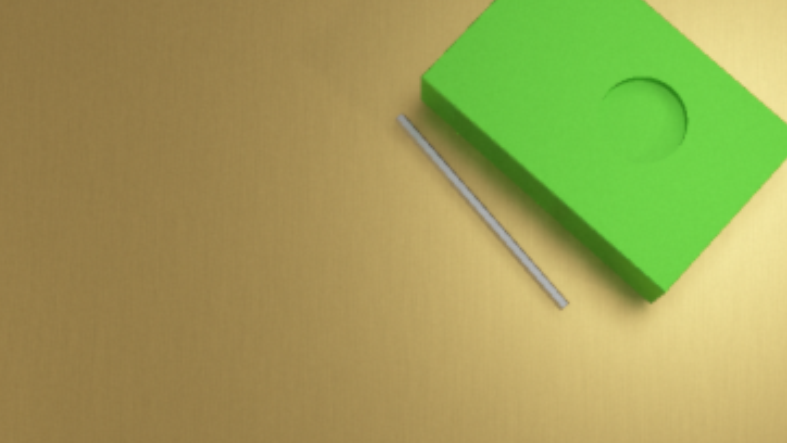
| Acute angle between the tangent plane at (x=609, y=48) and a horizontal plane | 0° |
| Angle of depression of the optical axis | 78° |
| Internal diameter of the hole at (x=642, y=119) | 2.9cm |
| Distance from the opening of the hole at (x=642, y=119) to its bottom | 0.4cm |
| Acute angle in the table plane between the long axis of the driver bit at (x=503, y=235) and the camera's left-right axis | 50° |
